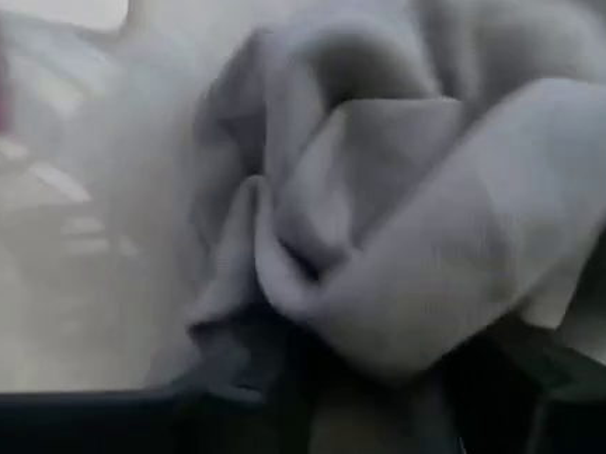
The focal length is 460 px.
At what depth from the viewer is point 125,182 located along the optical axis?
0.101 m

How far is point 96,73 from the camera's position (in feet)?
0.313

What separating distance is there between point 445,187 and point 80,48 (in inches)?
3.03

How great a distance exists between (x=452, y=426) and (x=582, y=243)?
0.043m

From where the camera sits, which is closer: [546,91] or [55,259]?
[546,91]

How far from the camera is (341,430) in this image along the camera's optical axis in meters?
0.086

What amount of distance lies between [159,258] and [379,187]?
5.3cm

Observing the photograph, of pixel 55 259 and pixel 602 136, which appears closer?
pixel 602 136

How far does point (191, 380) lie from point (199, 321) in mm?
31

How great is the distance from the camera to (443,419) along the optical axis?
0.085 m

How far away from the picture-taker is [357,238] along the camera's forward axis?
8.1 cm

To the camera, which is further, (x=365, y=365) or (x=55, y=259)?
(x=55, y=259)

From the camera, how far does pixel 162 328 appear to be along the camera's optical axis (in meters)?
0.108

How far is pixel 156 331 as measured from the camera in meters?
0.108

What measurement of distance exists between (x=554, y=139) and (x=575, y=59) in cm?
2.7

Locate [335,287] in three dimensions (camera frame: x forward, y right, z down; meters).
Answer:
(0.076, 0.006, 0.010)

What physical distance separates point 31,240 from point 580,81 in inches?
4.57

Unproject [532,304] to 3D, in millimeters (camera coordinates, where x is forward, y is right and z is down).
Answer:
(87, 46, 15)

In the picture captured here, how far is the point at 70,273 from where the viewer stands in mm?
103

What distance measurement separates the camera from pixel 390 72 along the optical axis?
8.4 centimetres

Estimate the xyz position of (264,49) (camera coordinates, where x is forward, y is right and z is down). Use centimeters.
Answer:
(8.9, -0.7, -3.4)
